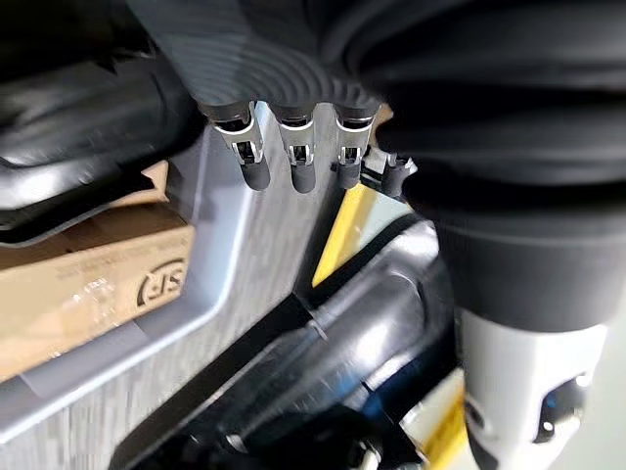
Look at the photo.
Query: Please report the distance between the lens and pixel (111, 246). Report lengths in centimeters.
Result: 41.9
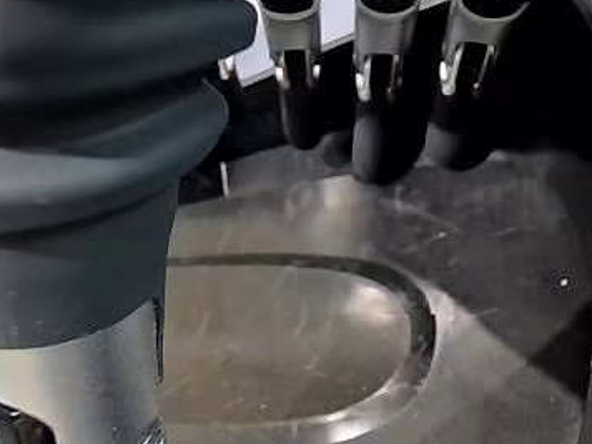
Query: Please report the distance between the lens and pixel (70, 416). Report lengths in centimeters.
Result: 7.2
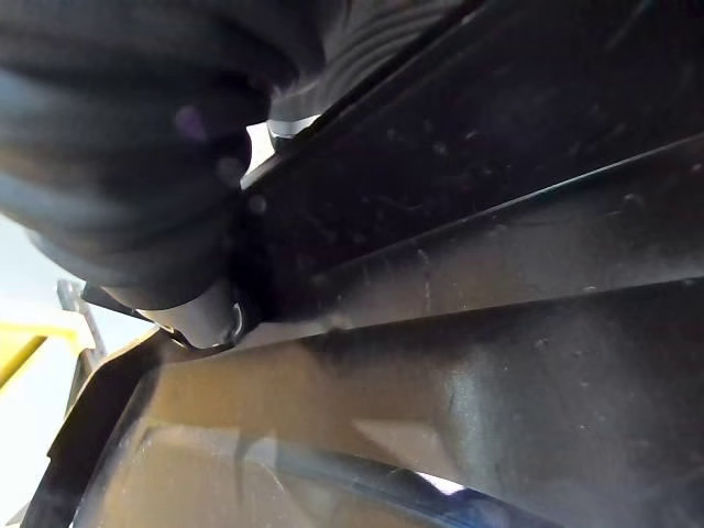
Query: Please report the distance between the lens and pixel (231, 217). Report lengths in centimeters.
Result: 8.0
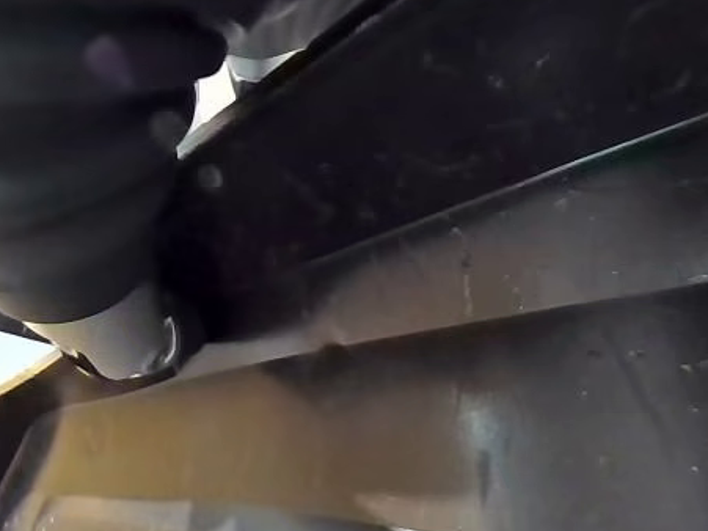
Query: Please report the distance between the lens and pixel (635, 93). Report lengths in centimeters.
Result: 7.2
